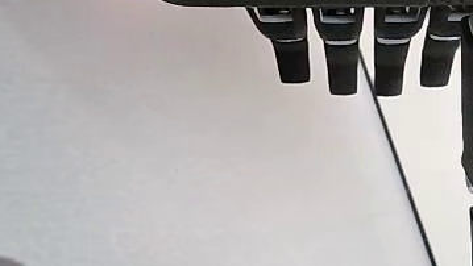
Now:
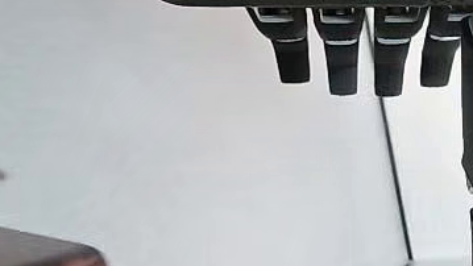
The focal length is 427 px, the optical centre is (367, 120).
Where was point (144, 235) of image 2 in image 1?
out of view
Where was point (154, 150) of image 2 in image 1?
[180, 260]
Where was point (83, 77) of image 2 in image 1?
[101, 194]
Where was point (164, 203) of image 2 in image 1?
out of view
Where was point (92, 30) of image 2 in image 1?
[108, 144]
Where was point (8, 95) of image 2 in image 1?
[25, 226]
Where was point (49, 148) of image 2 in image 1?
out of view
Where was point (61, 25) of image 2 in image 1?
[76, 144]
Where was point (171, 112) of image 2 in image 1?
[194, 216]
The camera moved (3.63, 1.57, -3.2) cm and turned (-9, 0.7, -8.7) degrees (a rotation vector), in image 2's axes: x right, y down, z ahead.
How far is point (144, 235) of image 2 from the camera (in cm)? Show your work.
In image 1: out of view, so can't triangulate
Depth by eye: about 73.6 cm
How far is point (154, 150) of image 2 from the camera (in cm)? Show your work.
In image 1: (180, 260)
Lens distortion: small
Without the rotation = (180, 260) rotated by (9, -0.7, 8.7) degrees = (166, 161)
Disparity in x = 166 - 154 = 12 px
Pixels from centre = 166 - 367 = -201 px
Depth = (focal length * move right - pixels from centre * move ahead) / disparity = (427 * 3.63 - (-201) * (-3.2)) / 12 = (1550.01 - 643.2) / 12 = 906.81 / 12 = 75.6 cm
